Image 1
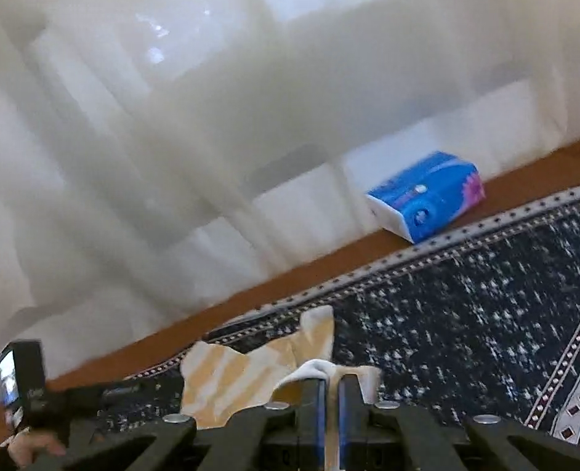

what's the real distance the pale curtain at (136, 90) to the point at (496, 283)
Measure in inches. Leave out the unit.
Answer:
19.0
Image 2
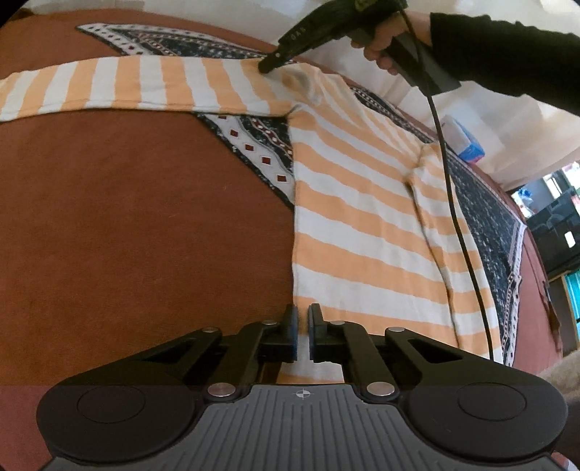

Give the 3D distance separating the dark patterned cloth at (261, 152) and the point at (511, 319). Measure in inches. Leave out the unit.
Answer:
17.4
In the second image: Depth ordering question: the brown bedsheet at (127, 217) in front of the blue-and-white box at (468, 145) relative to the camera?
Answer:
yep
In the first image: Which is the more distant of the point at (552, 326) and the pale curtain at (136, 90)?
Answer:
pale curtain at (136, 90)
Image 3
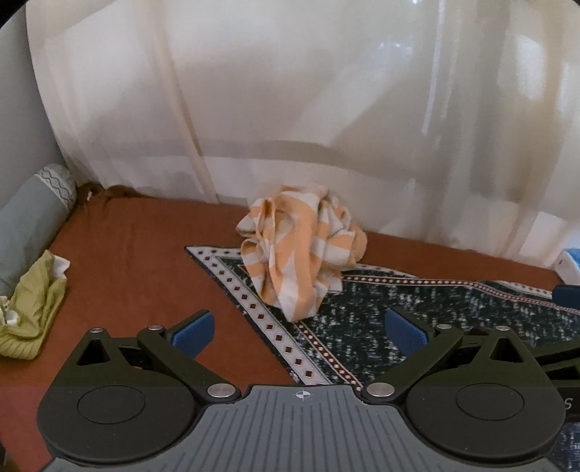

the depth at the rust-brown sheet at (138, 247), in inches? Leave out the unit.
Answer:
17.7
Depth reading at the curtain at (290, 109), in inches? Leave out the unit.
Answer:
15.1
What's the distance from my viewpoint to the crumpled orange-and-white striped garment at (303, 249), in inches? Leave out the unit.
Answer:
13.6
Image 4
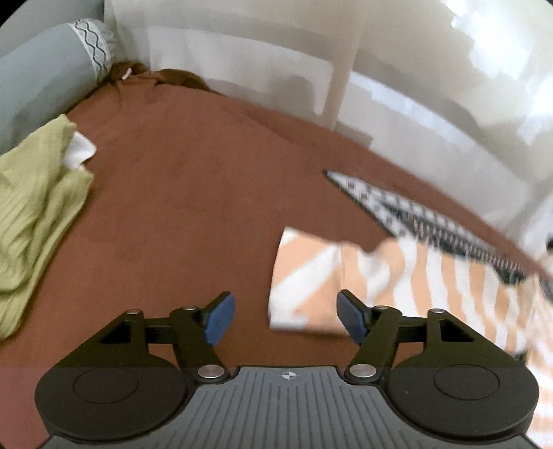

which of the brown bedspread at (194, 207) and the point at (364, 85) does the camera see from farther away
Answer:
point at (364, 85)
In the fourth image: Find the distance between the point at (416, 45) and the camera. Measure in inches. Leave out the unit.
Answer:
9.6
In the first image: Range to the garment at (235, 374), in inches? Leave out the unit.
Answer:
21.0
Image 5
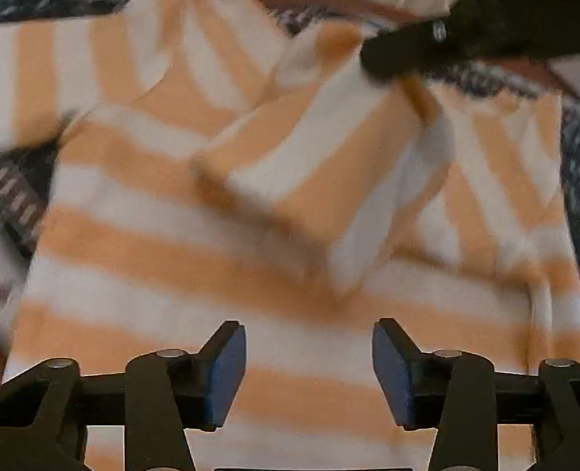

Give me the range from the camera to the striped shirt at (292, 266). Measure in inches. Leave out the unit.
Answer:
9.8
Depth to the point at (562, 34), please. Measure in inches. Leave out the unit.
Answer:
4.5
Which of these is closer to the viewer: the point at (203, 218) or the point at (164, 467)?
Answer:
point at (164, 467)
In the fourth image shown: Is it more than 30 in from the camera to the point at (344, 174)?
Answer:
nope
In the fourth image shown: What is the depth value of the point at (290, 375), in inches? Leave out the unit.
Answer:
2.3
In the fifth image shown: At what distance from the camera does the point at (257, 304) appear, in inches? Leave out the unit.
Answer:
9.2
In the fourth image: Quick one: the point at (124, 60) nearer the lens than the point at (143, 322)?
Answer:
nope
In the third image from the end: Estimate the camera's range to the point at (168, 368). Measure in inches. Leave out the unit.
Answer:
2.7
